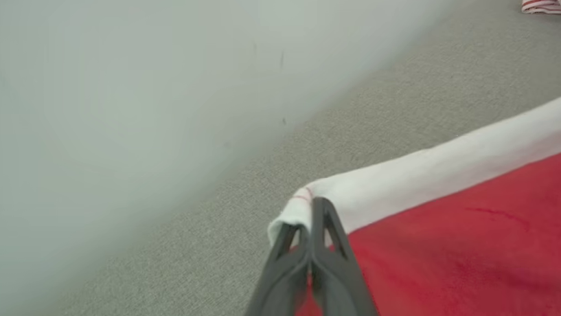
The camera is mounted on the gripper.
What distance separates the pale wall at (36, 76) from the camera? The photo places the pale wall at (36, 76) at a depth of 29.9 centimetres.
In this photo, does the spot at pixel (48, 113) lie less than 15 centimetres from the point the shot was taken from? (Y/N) N
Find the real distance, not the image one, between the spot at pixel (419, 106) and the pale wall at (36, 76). A straight line from the spot at pixel (419, 106) to the pale wall at (36, 76) would be 32.9 centimetres long.
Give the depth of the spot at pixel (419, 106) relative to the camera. The camera sees the spot at pixel (419, 106) at a depth of 29.0 centimetres.
